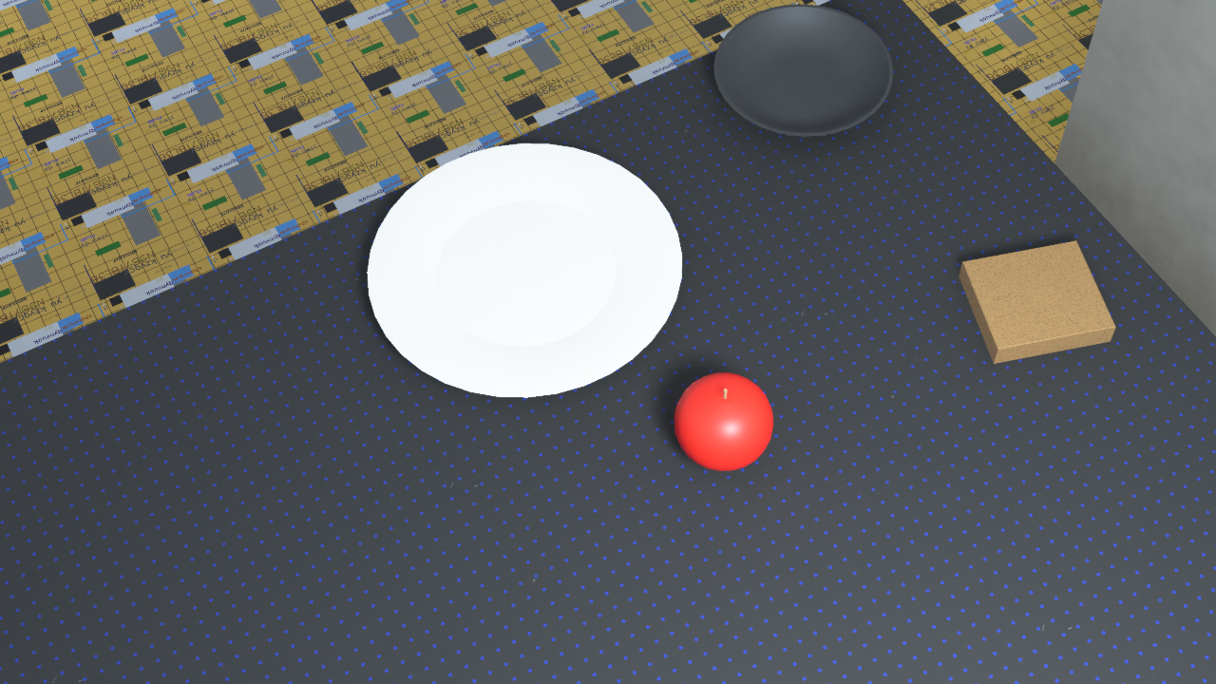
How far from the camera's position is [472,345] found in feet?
4.33

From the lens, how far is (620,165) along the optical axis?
1427 mm

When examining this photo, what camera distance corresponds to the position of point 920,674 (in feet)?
3.82

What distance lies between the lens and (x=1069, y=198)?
1.39 m

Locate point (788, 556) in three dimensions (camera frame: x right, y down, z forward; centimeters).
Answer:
(13.1, 15.6, 121.8)

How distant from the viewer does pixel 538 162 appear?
1.42 meters

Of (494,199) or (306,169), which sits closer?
(494,199)

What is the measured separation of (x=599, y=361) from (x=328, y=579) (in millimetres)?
266

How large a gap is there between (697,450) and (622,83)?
4.688 feet

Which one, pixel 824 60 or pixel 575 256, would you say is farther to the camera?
pixel 824 60

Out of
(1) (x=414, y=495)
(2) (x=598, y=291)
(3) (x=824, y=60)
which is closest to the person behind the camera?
(1) (x=414, y=495)

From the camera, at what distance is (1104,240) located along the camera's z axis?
136.8cm

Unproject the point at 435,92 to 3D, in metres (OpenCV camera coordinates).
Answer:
(-0.264, -0.382, 2.567)

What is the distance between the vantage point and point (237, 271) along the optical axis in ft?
4.51

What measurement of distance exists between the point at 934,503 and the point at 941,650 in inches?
4.59

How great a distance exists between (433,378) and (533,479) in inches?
4.79

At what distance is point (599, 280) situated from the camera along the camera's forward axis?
135.5cm
